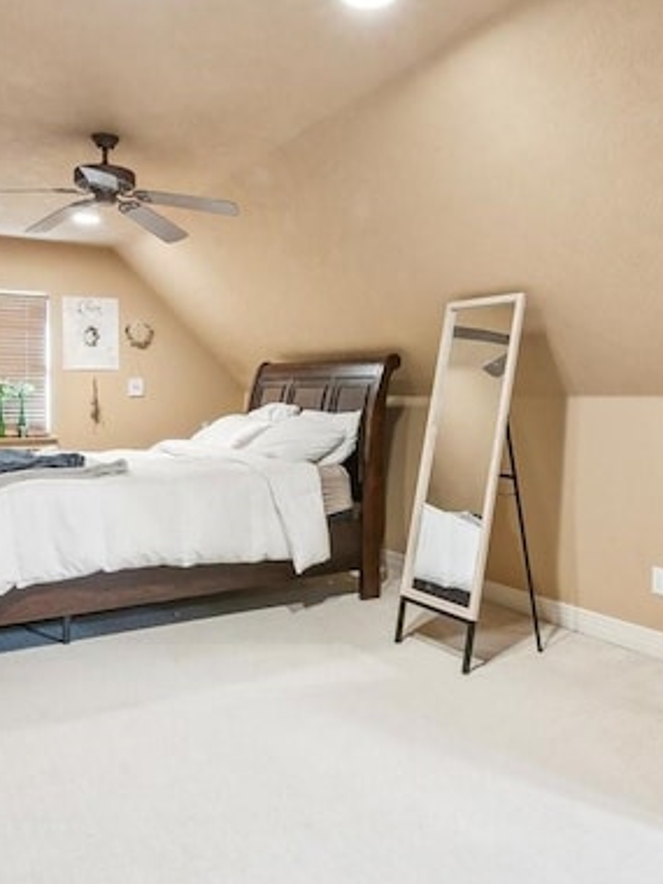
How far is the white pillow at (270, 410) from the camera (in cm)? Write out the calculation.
Edge pixels: (250, 418), (295, 405)
Real size: about 30.4 cm
Size in the image = sqrt((295 - 250)^2 + (418 - 405)^2) = 47 px
Focal length: about 810 px
Distance = focal length * real size / size in the image = 810 * 30.4 / 47 = 523.9 cm
